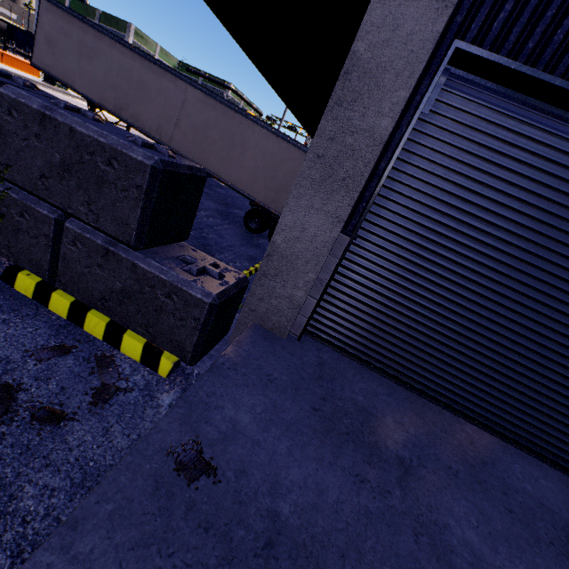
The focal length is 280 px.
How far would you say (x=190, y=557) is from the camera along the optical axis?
1463 millimetres

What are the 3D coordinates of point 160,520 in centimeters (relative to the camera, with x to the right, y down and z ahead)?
(-67, 128, 155)

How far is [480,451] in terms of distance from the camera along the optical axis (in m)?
3.30

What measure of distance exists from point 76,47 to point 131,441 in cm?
1680

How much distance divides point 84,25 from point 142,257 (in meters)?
15.1

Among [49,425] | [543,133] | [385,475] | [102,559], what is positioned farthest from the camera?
[543,133]

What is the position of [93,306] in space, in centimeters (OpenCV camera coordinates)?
(-223, 25, 332)

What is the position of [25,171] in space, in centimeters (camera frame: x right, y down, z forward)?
(-279, -122, 306)

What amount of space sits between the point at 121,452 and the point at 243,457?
36.0 inches

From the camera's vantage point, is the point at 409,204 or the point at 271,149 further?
the point at 271,149

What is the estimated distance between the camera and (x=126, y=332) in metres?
2.98

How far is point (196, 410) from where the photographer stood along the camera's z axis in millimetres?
2236

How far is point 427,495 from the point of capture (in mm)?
2428

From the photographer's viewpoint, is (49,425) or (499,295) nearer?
(49,425)

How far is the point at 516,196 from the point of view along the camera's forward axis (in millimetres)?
2984

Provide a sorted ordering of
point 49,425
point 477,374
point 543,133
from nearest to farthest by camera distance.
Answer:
1. point 49,425
2. point 543,133
3. point 477,374

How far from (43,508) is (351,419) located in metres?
2.42

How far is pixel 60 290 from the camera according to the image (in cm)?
313

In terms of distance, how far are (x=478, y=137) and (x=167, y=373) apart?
400 cm

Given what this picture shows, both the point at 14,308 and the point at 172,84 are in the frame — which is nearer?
the point at 14,308

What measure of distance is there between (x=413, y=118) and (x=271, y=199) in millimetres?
9198

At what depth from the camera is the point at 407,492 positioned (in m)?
2.37

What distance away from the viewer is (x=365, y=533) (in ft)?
6.34
